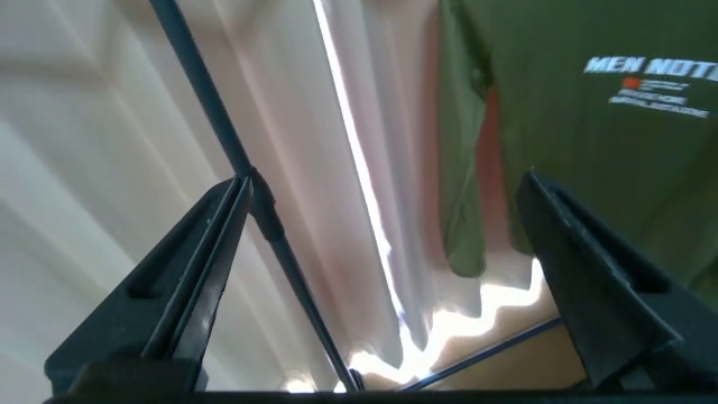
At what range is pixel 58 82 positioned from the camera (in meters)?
0.434

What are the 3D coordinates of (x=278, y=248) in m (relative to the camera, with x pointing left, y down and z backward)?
(0.094, 0.057, -0.450)

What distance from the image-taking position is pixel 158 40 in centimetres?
43.3

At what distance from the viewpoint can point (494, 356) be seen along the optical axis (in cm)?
100.5

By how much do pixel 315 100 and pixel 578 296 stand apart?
47.6cm

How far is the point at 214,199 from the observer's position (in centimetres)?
13.6

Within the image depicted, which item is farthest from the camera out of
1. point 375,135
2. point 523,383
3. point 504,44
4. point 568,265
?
point 523,383

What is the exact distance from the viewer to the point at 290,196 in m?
0.676

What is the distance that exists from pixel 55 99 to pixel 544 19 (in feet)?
1.893

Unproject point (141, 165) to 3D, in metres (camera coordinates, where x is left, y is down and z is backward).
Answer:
(0.310, -0.053, -0.531)

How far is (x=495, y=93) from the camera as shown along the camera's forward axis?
51.0 cm

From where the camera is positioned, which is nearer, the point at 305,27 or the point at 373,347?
the point at 305,27

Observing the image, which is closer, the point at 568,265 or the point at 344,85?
the point at 568,265

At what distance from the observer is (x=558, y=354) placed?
977mm

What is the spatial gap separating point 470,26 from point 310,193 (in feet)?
1.217

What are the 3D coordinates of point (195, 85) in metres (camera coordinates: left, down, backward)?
(0.139, -0.101, -0.319)

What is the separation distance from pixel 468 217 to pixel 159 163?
521mm

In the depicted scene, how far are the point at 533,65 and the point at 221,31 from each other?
40.0 cm

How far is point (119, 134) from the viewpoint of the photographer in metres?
0.496

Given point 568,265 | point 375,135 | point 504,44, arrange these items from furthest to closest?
point 375,135 → point 504,44 → point 568,265

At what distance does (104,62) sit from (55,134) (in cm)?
10.7

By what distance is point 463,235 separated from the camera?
2.341 feet

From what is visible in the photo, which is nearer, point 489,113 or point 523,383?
point 489,113
